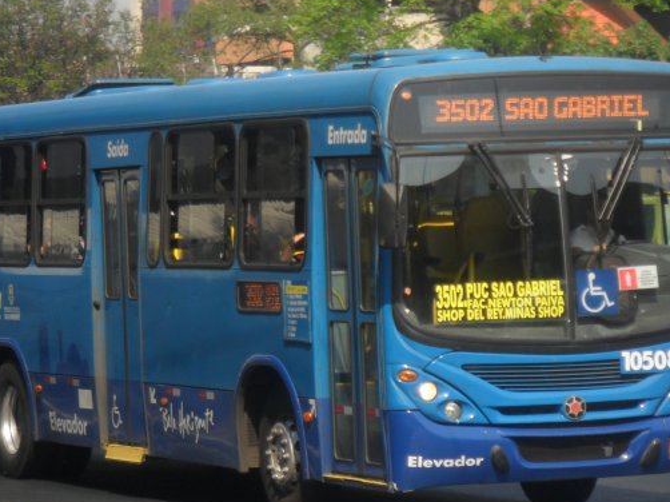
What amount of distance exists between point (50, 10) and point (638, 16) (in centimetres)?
1711

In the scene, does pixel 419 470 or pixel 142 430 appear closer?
pixel 419 470

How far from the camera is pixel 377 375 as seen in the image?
10.9m

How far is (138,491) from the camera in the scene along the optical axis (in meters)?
14.8

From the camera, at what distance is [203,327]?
12.8m

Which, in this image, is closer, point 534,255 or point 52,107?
point 534,255

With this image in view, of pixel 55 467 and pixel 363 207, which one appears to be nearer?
pixel 363 207

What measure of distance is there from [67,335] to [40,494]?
131 cm

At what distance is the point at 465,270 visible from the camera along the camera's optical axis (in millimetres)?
10762

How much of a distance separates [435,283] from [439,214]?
411mm

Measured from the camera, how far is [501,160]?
1090 cm

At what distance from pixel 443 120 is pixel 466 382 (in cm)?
157

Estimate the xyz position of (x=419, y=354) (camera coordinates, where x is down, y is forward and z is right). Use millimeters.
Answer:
(606, 10668, 496)

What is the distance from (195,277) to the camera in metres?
12.9

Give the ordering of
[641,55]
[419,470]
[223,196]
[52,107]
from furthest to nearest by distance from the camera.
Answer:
[641,55]
[52,107]
[223,196]
[419,470]

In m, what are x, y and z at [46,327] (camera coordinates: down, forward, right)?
(0.64, 15.18, -2.41)

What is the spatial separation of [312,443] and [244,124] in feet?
7.74

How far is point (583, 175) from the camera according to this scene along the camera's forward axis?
36.2 feet

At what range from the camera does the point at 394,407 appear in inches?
420

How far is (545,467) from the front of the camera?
423 inches

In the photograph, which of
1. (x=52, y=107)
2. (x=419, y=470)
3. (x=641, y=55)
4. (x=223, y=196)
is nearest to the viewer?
(x=419, y=470)

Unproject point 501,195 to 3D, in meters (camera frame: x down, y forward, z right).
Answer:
(-0.33, 10.82, 0.98)

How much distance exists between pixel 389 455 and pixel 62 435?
197 inches
